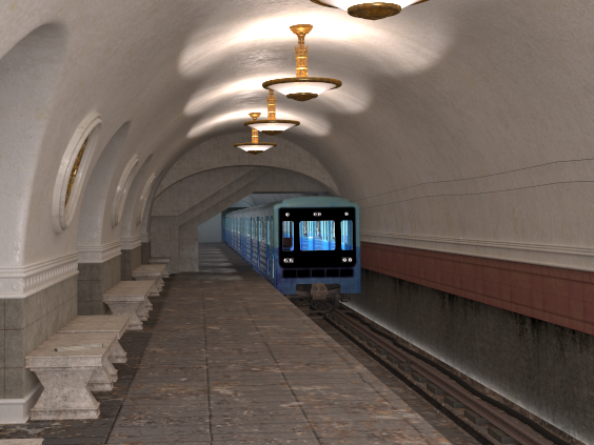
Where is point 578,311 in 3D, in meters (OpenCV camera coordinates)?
(3.11, 0.98, 10.60)

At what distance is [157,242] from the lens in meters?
27.4

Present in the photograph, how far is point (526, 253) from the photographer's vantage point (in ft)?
39.9

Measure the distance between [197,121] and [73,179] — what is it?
10.3m

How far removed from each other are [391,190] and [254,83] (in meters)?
4.51

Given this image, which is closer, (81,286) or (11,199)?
(11,199)

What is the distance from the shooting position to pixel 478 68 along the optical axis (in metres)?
10.9

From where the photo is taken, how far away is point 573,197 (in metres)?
10.4

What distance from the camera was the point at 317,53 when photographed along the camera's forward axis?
44.5 feet

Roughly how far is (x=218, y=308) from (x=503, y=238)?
564 cm

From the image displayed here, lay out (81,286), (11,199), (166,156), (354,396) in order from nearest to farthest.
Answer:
1. (11,199)
2. (354,396)
3. (81,286)
4. (166,156)

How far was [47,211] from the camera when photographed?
326 inches

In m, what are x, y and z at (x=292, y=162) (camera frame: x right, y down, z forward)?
(-0.14, -1.69, 26.18)

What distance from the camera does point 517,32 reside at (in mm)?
9236

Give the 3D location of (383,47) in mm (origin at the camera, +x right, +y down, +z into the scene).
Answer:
(1140, -2296, 12226)

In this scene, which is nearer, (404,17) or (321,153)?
(404,17)

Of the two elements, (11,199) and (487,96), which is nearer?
(11,199)

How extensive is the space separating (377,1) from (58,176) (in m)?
3.41

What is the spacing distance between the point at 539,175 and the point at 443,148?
3402 mm

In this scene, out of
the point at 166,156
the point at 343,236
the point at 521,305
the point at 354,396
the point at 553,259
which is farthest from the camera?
the point at 343,236

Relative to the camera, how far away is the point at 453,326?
634 inches

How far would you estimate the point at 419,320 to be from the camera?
1850 centimetres

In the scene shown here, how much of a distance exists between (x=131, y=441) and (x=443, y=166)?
9382mm
